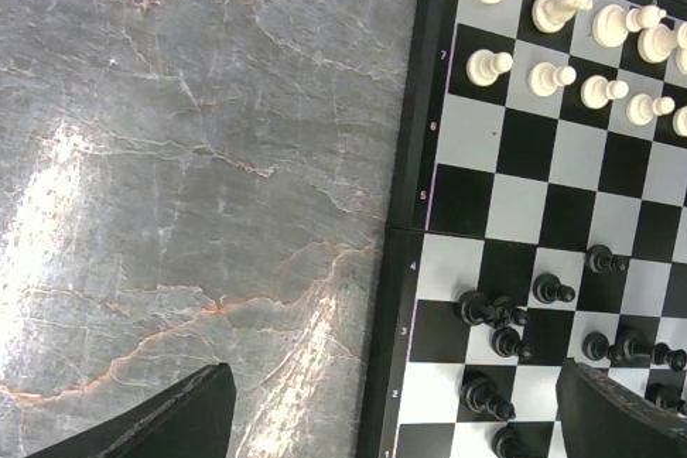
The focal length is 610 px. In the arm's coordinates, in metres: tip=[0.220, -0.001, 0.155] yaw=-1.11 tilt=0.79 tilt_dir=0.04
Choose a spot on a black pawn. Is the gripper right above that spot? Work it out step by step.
Black pawn: at (553, 291)
Where the gripper would land: (275, 289)
Error right in the picture: about 0.141 m
Error up in the picture: about -0.008 m
Picture right, in the arm's axes = (cos(yaw), sin(yaw)) = (cos(-1.11), sin(-1.11)) = (0.445, -0.896)
Picture up, in the arm's axes = (-sin(yaw), cos(yaw)) = (0.896, 0.445)
Move = error right * picture right + error up * picture up = 0.141 * (0.445, -0.896) + (-0.008) * (0.896, 0.445) = (0.056, -0.130) m
Goal = tip + move = (0.220, -0.001) + (0.056, -0.130) = (0.276, -0.131) m
Length of the move = sqrt(0.056^2 + (-0.130)^2) = 0.142 m
Lined up (within 0.02 m)? 0.142 >= 0.02, so no
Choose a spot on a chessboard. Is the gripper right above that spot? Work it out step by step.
Chessboard: at (536, 178)
Where the gripper would land: (275, 289)
Error right in the picture: about 0.130 m
Error up in the picture: about 0.052 m
Picture right, in the arm's axes = (cos(yaw), sin(yaw)) = (cos(-1.11), sin(-1.11)) = (0.445, -0.896)
Picture up, in the arm's axes = (-sin(yaw), cos(yaw)) = (0.896, 0.445)
Move = error right * picture right + error up * picture up = 0.130 * (0.445, -0.896) + 0.052 * (0.896, 0.445) = (0.104, -0.093) m
Goal = tip + move = (0.220, -0.001) + (0.104, -0.093) = (0.324, -0.094) m
Length of the move = sqrt(0.104^2 + (-0.093)^2) = 0.140 m
Lined up (within 0.02 m)? 0.140 >= 0.02, so no
